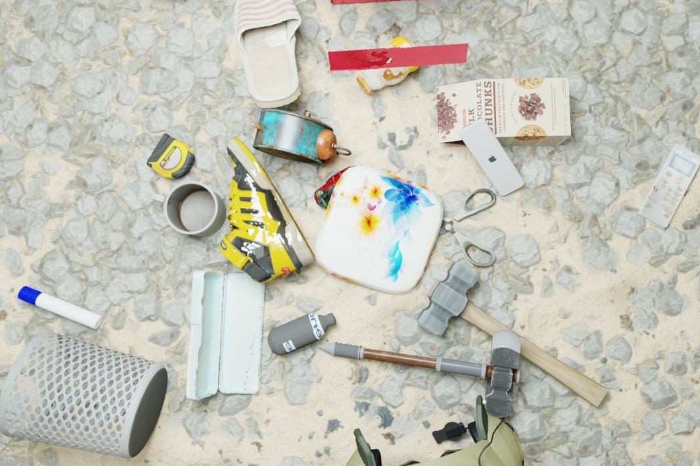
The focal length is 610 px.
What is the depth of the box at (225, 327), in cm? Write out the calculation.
Edge pixels: (231, 272), (225, 393)
Real span across the line of sight ≈ 19.3 cm
Apparent span = √((231 - 225)² + (393 - 272)²) = 121 px
Depth = focal length · real span / apparent span = 610 · 19.3 / 121 = 97.3 cm
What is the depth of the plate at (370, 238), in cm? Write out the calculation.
Edge pixels: (319, 231), (440, 231)
Real span across the line of sight ≈ 19.5 cm
Apparent span = 440 - 319 = 121 px
Depth = focal length · real span / apparent span = 610 · 19.5 / 121 = 98.3 cm
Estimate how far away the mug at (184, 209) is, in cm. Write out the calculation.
Edge pixels: (152, 199), (222, 199)
Real span across the line of sight ≈ 11.3 cm
Apparent span = 222 - 152 = 70 px
Depth = focal length · real span / apparent span = 610 · 11.3 / 70 = 98.5 cm
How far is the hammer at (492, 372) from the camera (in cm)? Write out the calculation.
Edge pixels: (318, 347), (520, 347)
Real span across the line of sight ≈ 31.8 cm
Apparent span = 520 - 318 = 202 px
Depth = focal length · real span / apparent span = 610 · 31.8 / 202 = 96.0 cm
